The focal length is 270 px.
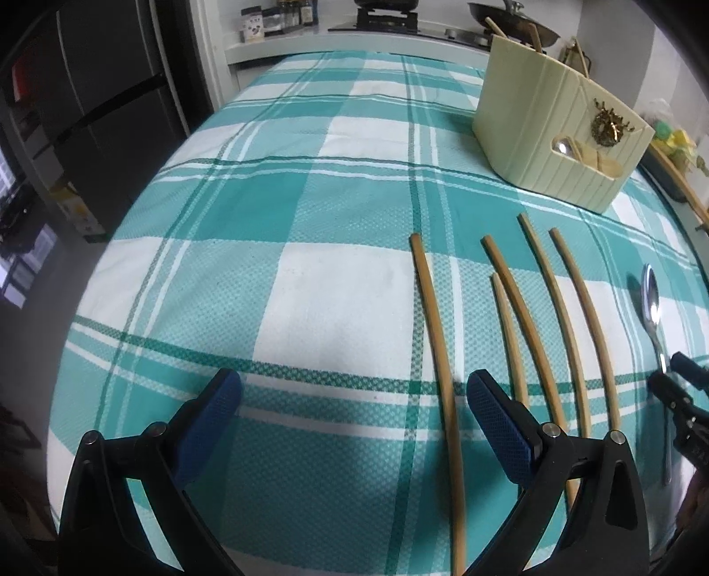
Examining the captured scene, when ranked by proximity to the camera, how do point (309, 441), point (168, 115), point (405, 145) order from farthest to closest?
1. point (168, 115)
2. point (405, 145)
3. point (309, 441)

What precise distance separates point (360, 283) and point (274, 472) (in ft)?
0.345

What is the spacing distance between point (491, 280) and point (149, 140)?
3.162ft

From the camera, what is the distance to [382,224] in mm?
169

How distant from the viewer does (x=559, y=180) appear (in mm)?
177

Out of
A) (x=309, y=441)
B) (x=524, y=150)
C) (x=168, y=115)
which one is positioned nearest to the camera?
(x=309, y=441)

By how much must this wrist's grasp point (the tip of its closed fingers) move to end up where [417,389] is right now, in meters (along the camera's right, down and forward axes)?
(0.030, 0.010, -0.012)

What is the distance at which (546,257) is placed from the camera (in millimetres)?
154

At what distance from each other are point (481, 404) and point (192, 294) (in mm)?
160

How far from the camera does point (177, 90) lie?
0.454m

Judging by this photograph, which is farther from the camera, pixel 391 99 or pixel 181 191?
pixel 391 99

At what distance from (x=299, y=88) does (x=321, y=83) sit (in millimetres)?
39

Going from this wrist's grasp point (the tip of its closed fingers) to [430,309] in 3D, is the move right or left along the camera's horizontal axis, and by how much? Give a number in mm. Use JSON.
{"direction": "right", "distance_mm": 41}

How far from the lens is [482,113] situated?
0.213m

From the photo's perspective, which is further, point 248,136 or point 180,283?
point 248,136

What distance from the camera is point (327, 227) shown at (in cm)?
16.8

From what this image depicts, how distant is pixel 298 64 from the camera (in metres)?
0.401

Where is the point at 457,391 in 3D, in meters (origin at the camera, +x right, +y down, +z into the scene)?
(0.050, 0.047, 0.118)

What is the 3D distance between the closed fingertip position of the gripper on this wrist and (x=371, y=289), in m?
0.041

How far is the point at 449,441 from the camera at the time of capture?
0.344 ft

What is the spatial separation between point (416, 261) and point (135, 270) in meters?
0.194

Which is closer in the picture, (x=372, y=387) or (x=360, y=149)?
(x=372, y=387)

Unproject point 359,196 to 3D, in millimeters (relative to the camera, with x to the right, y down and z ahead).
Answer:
(5, -67, 182)

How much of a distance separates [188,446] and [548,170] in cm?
28.8

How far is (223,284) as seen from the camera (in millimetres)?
147

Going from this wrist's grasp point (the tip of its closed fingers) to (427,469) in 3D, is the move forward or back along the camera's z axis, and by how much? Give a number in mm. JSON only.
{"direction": "back", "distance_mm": 31}

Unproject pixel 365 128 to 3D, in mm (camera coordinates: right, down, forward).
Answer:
(14, -163, 236)
